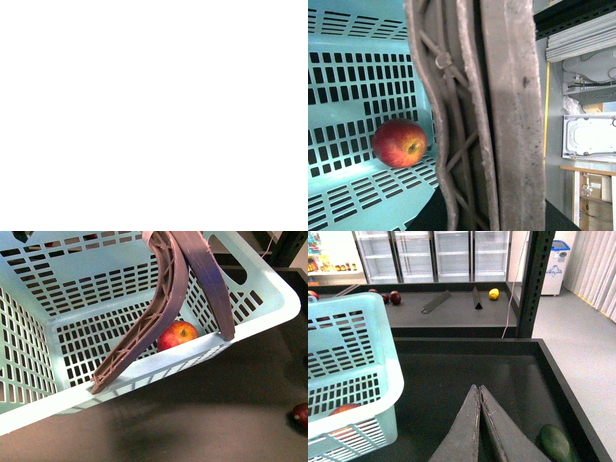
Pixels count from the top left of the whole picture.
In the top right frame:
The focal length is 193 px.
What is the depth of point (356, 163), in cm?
28.5
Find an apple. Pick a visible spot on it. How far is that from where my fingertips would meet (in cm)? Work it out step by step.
Where the fingertips would meet: at (478, 157), depth ~ 10.2 cm
Apple: at (400, 142), depth ~ 24.9 cm
Ahead = object depth - fingertip depth = 24.9 - 10.2 = 14.7 cm
Right of the fingertips ~ -8.9 cm
Down from the fingertips ~ 1.1 cm
Total distance = sqrt(ahead**2 + right**2 + down**2) = sqrt(14.7**2 + (-8.9)**2 + 1.1**2) = 17.2 cm
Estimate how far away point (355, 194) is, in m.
0.252
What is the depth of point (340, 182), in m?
0.273
